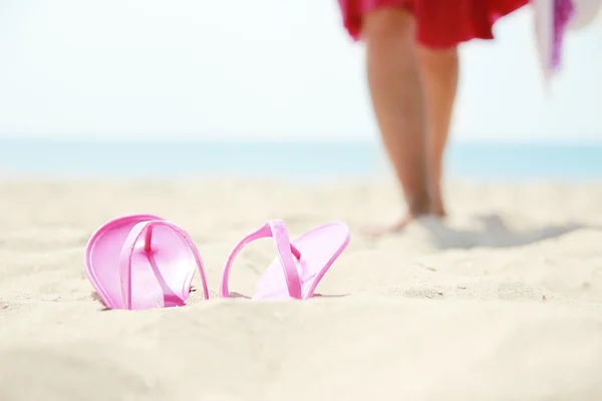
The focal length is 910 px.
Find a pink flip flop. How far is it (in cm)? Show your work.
Location: (293, 260)
Edges: (221, 290), (349, 237)
Size in pixels = √((349 - 221)² + (290 - 237)²) = 139 px
Actual size ≈ 15.0 cm
Distance = focal length × actual size / size in pixels = 910 × 15.0 / 139 = 98.2 cm
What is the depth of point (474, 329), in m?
0.748
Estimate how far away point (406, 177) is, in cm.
141.1
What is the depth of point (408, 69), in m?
1.391
